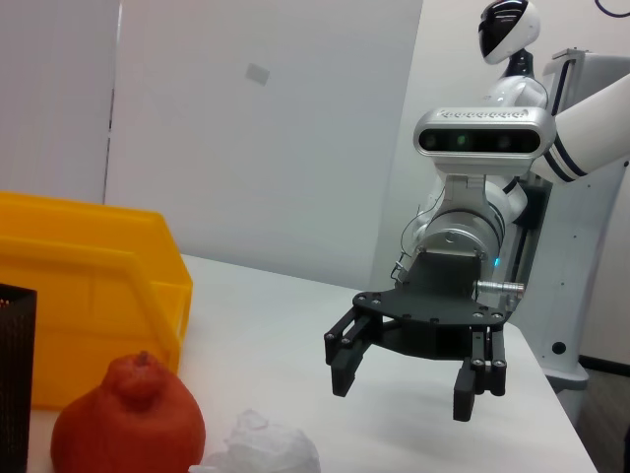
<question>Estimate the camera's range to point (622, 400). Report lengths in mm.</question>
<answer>Depth: 2536 mm.</answer>
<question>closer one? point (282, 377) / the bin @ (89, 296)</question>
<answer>The nearer one is the bin @ (89, 296).</answer>
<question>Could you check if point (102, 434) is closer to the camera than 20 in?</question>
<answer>Yes.</answer>
